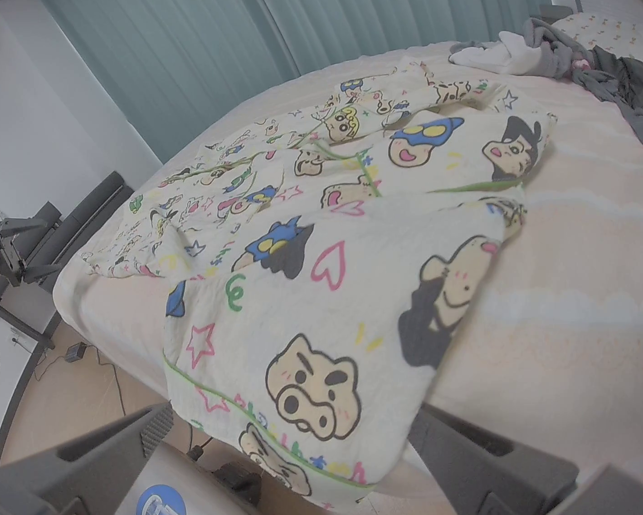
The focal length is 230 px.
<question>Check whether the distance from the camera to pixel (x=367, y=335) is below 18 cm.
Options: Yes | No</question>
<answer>Yes</answer>
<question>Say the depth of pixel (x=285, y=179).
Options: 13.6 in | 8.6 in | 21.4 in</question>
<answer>8.6 in</answer>
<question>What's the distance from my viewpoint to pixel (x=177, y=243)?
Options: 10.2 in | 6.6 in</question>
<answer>6.6 in</answer>
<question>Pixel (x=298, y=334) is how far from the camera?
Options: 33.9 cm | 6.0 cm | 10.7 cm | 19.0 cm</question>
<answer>10.7 cm</answer>
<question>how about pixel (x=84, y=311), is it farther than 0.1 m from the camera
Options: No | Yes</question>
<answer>Yes</answer>
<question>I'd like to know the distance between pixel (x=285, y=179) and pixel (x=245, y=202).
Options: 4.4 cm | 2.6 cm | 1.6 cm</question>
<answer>4.4 cm</answer>
